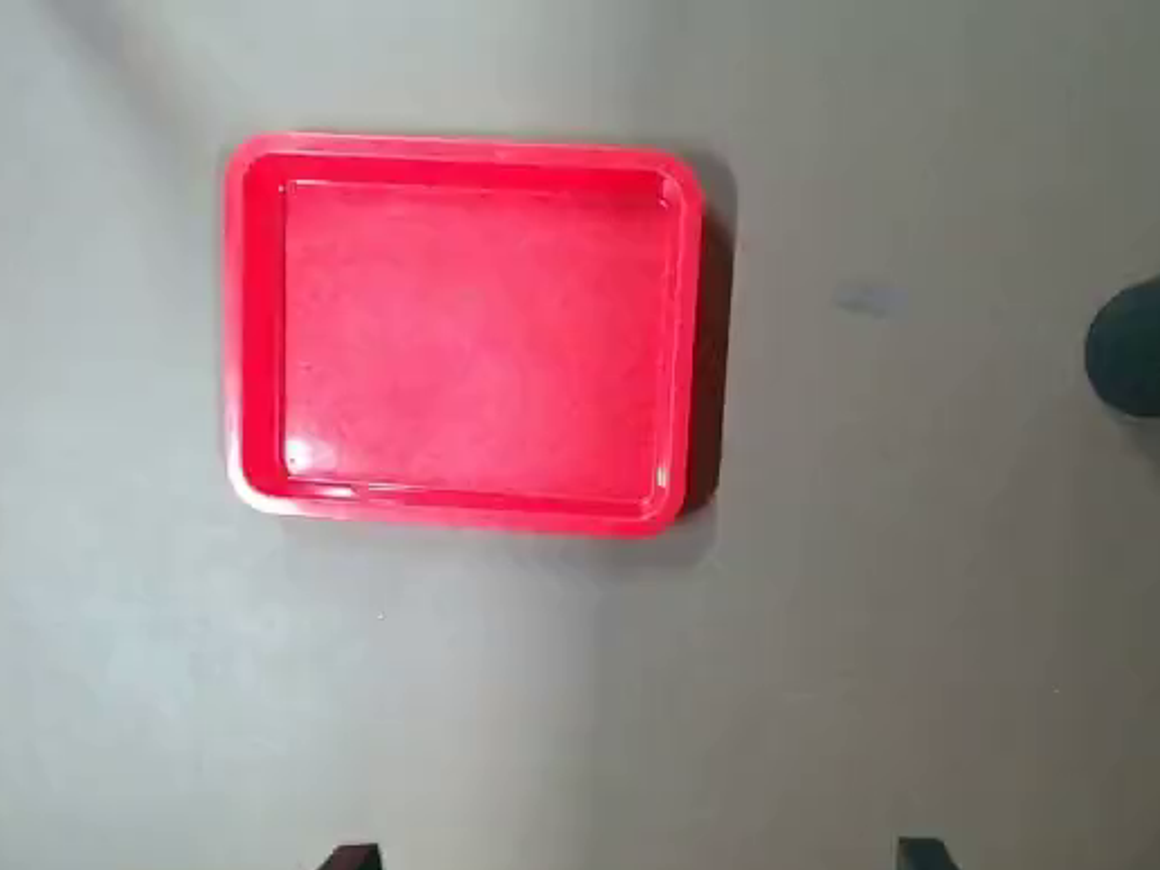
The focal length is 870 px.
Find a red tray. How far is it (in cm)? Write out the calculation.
Location: (459, 315)
Endpoints: (228, 318), (690, 346)
Apparent span = √((690 - 228)² + (346 - 318)²) = 463 px
True span ≈ 32.6 cm
Distance from the camera = focal length × true span / apparent span = 870 × 32.6 / 463 = 61.3 cm
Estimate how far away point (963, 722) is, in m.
0.66
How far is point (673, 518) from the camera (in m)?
0.61
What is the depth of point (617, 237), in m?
0.62
